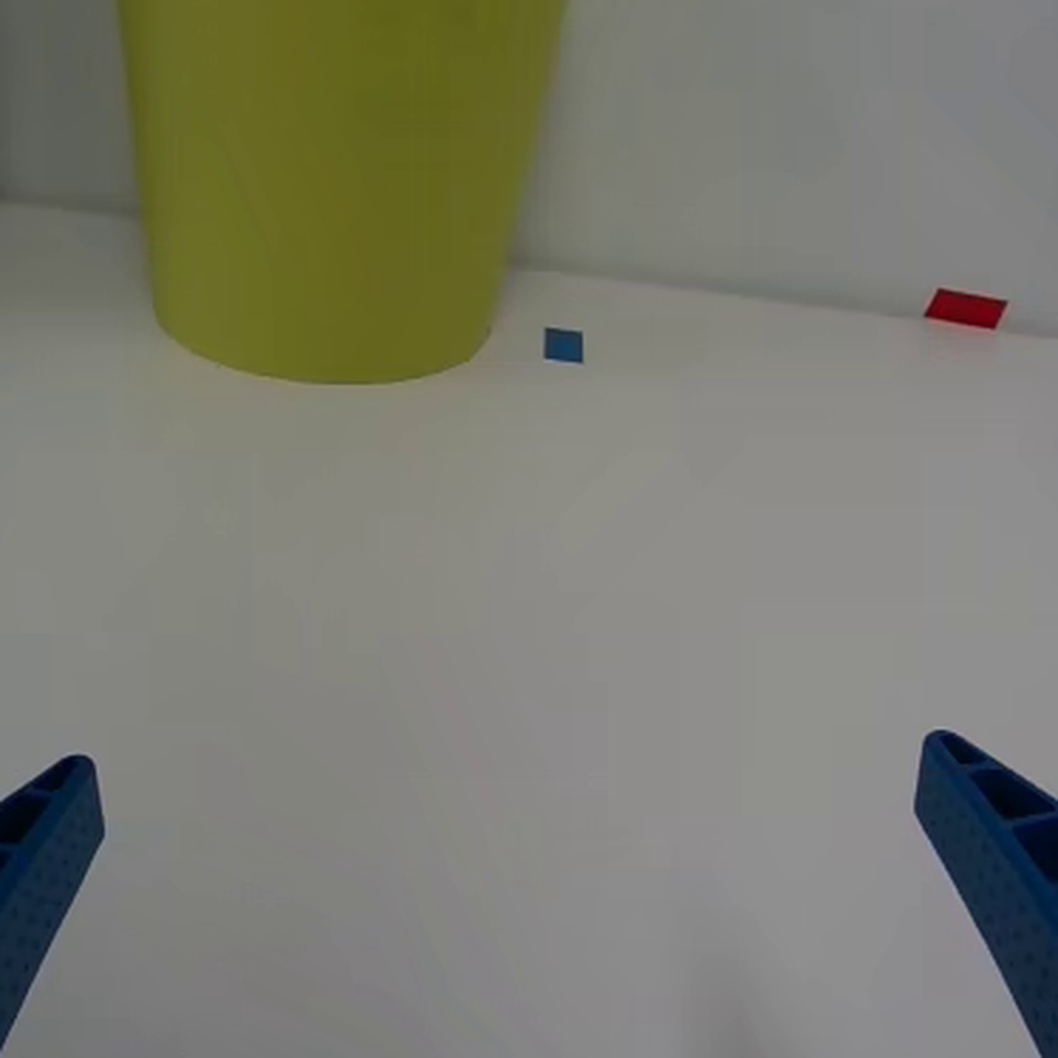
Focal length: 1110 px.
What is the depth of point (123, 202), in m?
0.610
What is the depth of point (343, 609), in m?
0.334
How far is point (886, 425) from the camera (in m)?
0.504
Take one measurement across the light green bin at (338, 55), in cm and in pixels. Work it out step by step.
Physical span ≈ 16.7 cm
Opposite edges: (123, 34), (545, 99)
Span in the image = √((545 − 123)² + (99 − 34)²) = 427 px
